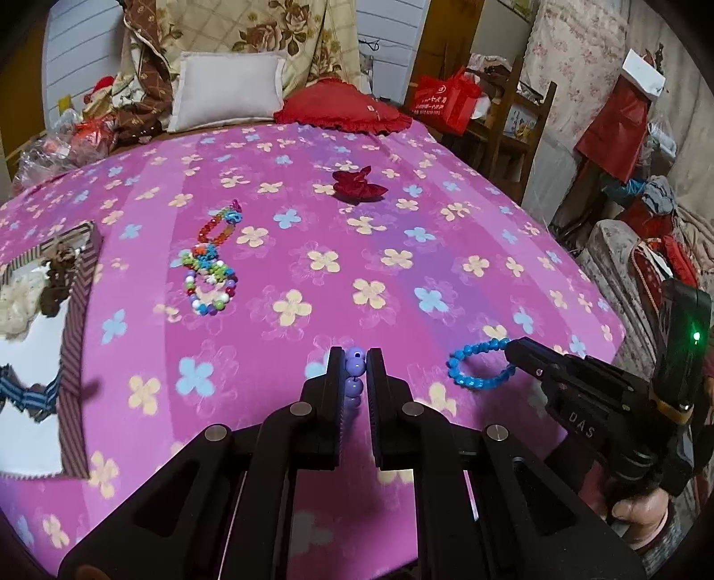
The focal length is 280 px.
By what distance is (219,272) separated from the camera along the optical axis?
0.261 meters

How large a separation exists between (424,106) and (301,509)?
4.765 ft

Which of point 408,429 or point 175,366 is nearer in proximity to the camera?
point 408,429

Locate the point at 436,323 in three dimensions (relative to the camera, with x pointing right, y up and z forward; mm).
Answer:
(88, -34, 279)

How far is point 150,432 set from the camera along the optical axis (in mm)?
154

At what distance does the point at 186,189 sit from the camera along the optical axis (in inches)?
14.67

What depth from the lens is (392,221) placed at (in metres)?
0.391

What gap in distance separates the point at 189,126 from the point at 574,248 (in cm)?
219.7

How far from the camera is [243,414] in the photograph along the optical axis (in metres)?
0.187

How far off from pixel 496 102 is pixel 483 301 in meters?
1.160

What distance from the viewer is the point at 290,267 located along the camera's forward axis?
0.297 m

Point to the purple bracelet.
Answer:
(355,373)

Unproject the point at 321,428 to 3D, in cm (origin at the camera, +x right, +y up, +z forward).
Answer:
(-0.9, -4.0, 7.3)

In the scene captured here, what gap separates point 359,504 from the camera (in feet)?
0.511

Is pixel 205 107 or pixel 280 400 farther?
pixel 205 107

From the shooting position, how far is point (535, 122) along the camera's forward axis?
96.8 centimetres

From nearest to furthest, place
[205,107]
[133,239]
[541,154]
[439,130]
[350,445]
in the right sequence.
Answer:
[350,445] → [133,239] → [205,107] → [439,130] → [541,154]

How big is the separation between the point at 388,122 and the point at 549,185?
1230 millimetres
